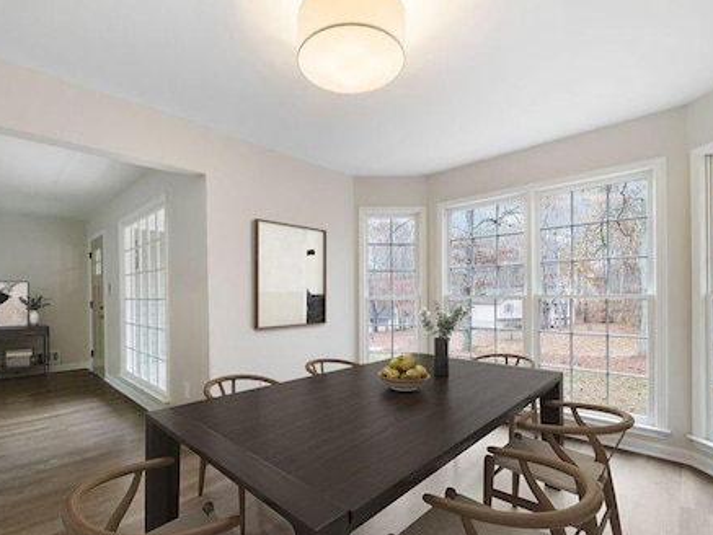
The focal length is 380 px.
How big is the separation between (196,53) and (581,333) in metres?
3.41

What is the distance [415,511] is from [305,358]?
1.80m

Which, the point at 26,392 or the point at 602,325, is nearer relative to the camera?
the point at 602,325

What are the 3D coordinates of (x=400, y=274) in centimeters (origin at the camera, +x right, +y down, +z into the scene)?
(47, 9, 426)

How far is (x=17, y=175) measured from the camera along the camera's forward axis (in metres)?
4.13

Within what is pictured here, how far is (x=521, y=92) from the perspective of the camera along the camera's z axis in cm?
251

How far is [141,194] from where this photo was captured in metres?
4.31

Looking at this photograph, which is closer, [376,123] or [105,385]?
[376,123]

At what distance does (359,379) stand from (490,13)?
76.1 inches

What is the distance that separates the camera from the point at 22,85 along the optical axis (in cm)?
211

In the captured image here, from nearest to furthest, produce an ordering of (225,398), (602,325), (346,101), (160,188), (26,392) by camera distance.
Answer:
(225,398) < (346,101) < (602,325) < (160,188) < (26,392)

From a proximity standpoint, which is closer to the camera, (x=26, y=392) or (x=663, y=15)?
(x=663, y=15)

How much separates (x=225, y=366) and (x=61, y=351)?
4.83m

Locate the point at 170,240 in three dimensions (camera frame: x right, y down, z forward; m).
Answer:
(-1.76, -0.24, 3.58)

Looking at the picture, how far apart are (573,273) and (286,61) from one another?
109 inches

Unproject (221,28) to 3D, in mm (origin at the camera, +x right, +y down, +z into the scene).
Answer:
(-646, -1125, 1846)

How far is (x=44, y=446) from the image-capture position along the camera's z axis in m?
2.98

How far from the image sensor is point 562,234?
133 inches

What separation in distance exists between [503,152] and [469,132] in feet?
2.16

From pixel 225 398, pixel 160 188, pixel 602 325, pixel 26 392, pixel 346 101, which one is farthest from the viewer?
pixel 26 392

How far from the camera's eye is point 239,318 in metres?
3.15

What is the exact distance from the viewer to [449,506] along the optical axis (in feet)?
3.33

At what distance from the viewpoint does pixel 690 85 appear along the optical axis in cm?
253
